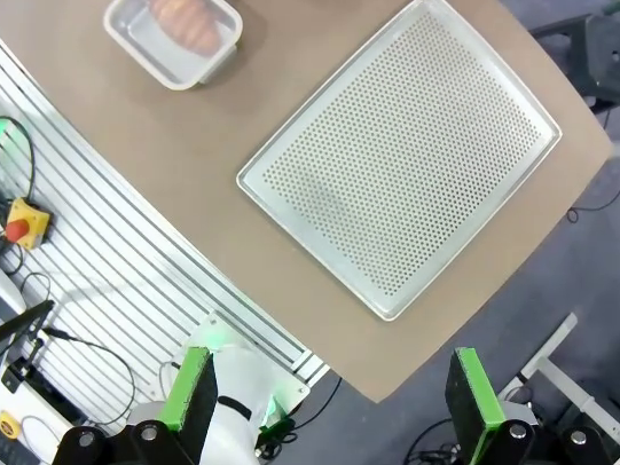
depth to the spot at column 7, row 203 (mm):
698
depth to the spot at column 406, row 416 (mm):
1582
depth to the spot at column 543, row 17 (mm):
1357
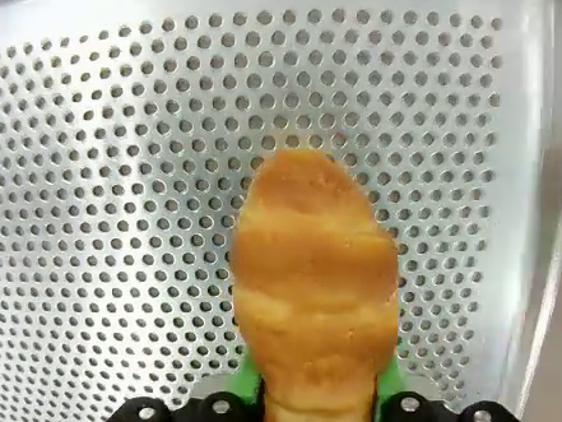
depth to the spot at column 370, row 33 (mm):
146
depth to the spot at column 385, row 64 (mm):
150
depth to the spot at column 402, row 8 (mm):
141
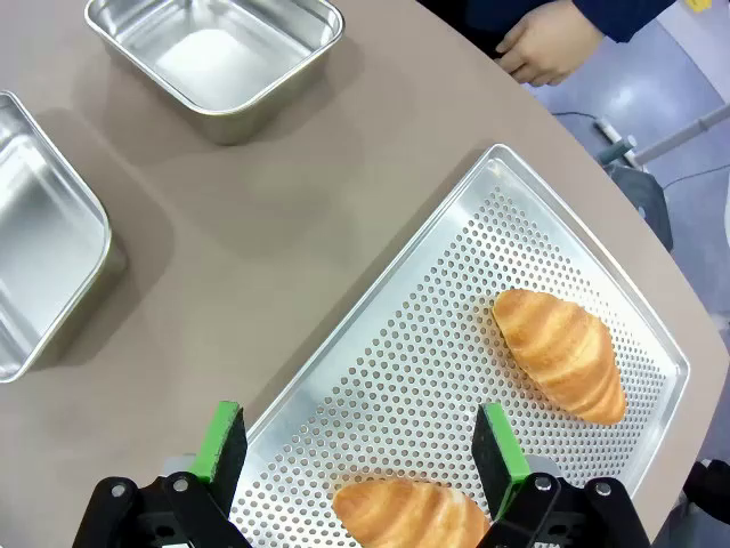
depth to the spot at column 325, row 296 (mm):
268
depth to the spot at column 272, row 184 (mm):
272
depth to the spot at column 315, row 331 (mm):
263
